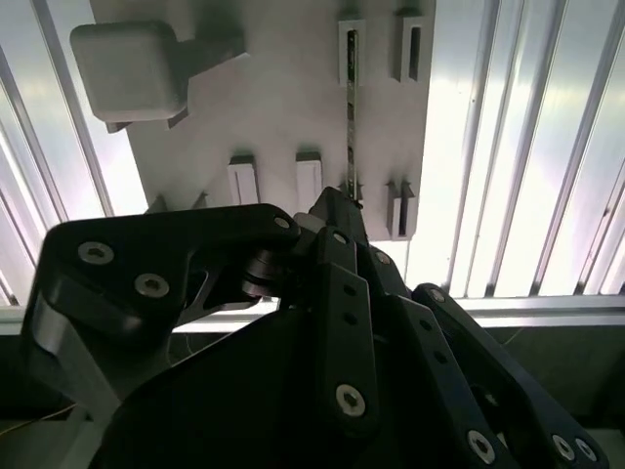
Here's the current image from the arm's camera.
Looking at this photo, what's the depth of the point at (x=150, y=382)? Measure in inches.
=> 2.4 inches
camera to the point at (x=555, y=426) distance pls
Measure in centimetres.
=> 8.4 centimetres
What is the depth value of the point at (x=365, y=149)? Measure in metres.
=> 0.272 metres
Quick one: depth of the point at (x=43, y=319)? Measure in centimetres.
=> 7.4 centimetres
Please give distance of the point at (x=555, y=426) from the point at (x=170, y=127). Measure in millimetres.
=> 229 millimetres
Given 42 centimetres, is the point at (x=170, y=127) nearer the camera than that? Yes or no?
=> Yes
